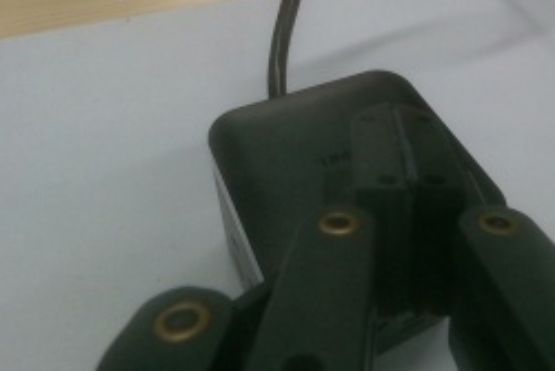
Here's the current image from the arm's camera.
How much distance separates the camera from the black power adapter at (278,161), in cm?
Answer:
11.8 centimeters.
